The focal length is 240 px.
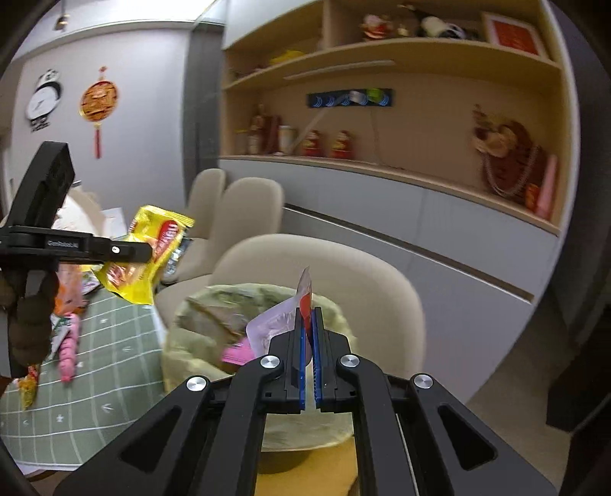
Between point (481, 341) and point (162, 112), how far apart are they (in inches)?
103.27

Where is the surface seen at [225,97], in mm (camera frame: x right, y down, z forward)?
(-502, -995, 1167)

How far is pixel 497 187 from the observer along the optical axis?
0.605m

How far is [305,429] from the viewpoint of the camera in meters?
0.200

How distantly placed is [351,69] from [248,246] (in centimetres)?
92.1

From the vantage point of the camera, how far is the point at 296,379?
0.073 m

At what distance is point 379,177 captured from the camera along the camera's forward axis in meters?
0.682

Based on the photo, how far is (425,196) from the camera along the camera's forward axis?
0.595m

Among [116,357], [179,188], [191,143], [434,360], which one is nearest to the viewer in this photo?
[116,357]

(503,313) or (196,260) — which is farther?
(196,260)

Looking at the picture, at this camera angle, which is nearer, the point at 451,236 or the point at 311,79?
the point at 451,236

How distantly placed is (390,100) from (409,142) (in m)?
0.211

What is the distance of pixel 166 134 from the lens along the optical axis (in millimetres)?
1672

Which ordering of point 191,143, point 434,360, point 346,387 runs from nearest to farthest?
1. point 346,387
2. point 434,360
3. point 191,143

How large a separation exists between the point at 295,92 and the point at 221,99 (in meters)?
0.476

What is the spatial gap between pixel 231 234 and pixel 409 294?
858mm

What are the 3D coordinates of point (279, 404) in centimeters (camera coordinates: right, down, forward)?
(-0.8, 4.7, 6.4)

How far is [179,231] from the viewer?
0.205 m

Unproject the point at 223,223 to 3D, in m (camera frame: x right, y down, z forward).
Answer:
(-0.379, -0.154, 1.031)

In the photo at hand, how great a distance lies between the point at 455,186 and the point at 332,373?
71.7 centimetres

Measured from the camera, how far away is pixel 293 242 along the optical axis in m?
0.382

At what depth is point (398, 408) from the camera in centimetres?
6.4

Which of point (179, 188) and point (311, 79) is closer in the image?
point (311, 79)
